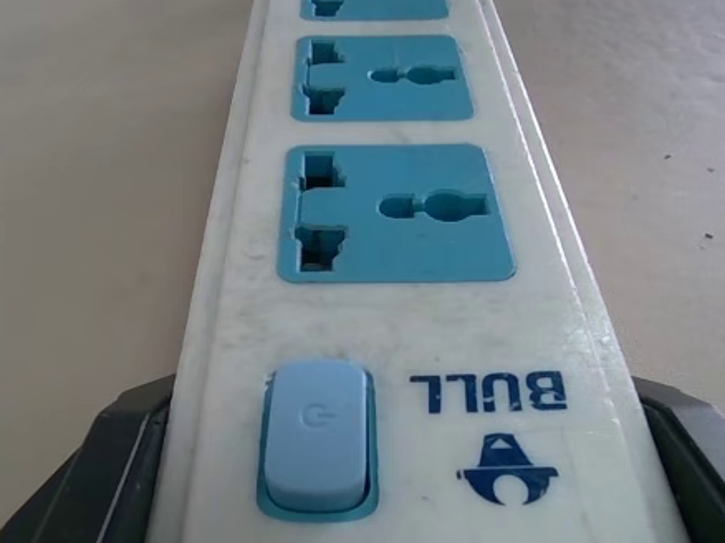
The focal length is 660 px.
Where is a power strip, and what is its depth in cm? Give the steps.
Location: (406, 262)
Endpoints: (171, 416), (584, 265)
Size in pixels = √((584 - 171)² + (416 - 265)²) = 440 px
Real size ≈ 5.8 cm
Distance = focal length × real size / size in pixels = 660 × 5.8 / 440 = 8.7 cm
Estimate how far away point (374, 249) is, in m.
0.092
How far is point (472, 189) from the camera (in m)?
0.100
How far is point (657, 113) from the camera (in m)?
0.168
